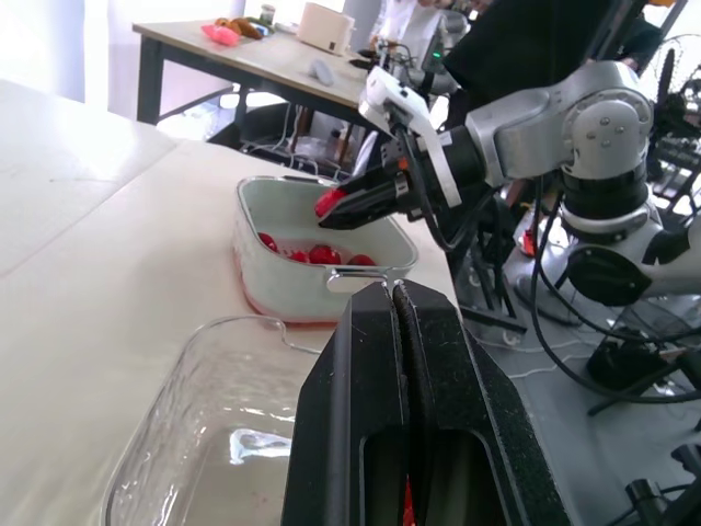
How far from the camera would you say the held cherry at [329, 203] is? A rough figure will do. The depth is 35 centimeters.
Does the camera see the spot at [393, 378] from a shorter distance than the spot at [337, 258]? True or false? True.
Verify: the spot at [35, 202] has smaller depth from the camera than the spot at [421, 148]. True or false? False.
